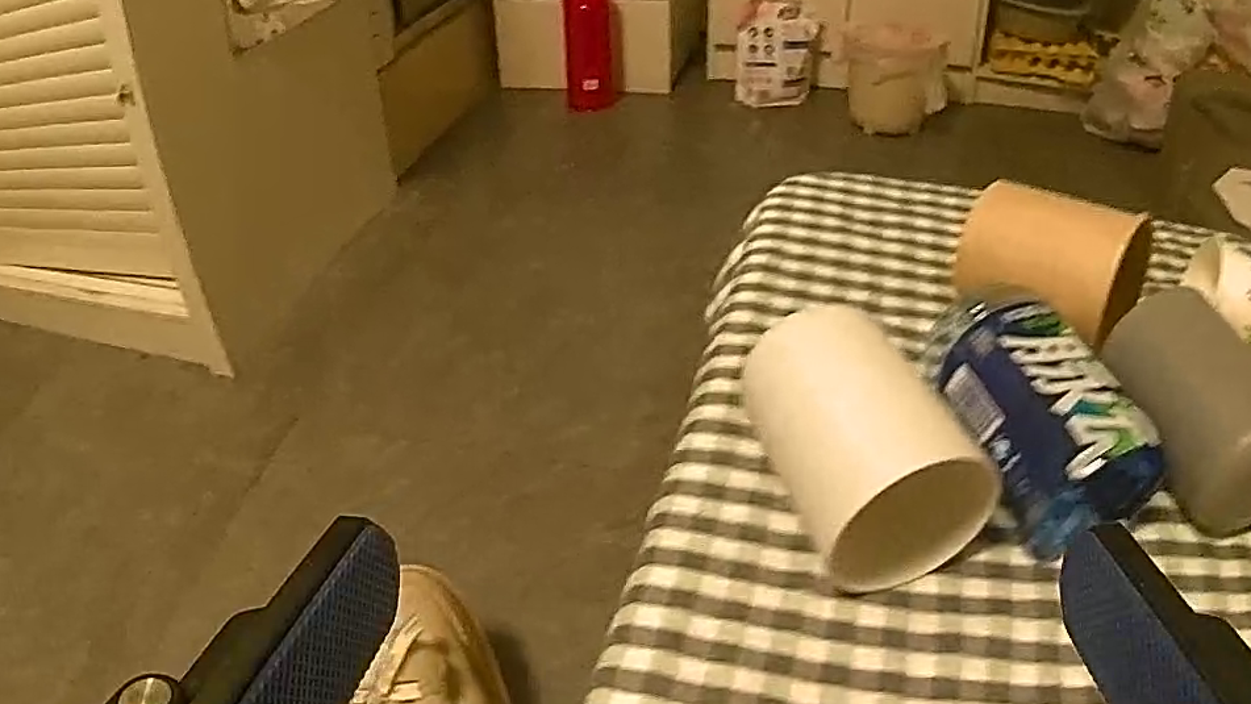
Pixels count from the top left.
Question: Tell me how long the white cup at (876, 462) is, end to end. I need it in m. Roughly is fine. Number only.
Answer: 0.12

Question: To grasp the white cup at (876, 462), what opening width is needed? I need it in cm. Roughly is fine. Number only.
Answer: 7

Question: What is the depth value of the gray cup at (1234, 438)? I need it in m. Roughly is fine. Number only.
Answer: 0.28

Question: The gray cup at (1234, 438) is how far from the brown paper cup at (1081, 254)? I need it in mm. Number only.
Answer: 120

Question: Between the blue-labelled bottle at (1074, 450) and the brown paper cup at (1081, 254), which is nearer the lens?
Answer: blue-labelled bottle

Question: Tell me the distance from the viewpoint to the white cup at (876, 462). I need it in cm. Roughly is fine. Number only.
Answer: 26

